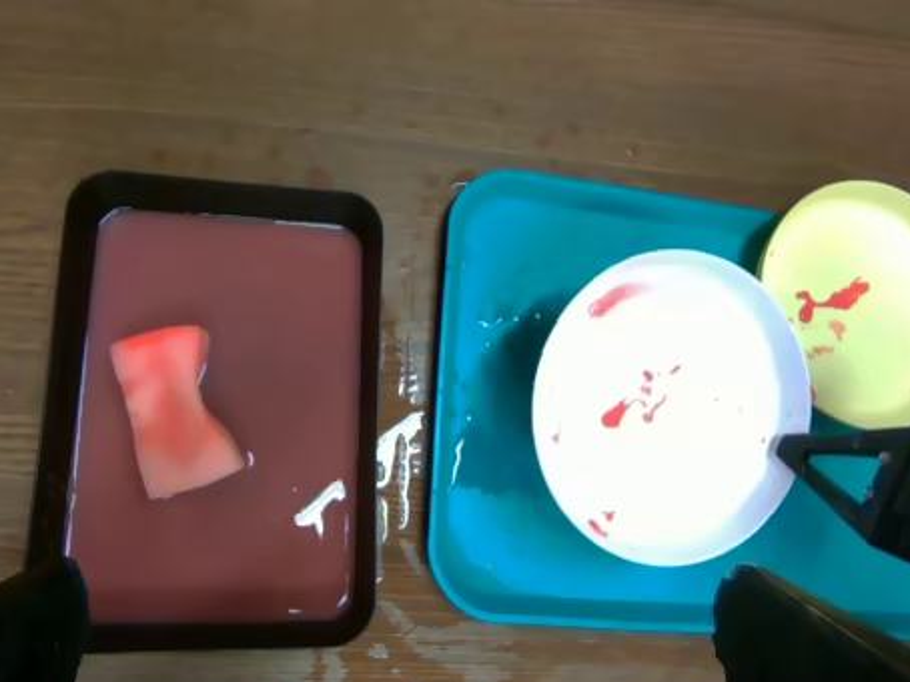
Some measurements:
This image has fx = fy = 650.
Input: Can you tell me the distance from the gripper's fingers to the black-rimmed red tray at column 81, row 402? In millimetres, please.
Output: roughly 353 millimetres
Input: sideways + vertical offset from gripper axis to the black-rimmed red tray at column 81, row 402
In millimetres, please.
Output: left by 194 millimetres, then down by 121 millimetres
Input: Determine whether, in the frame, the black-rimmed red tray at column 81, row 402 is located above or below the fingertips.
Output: above
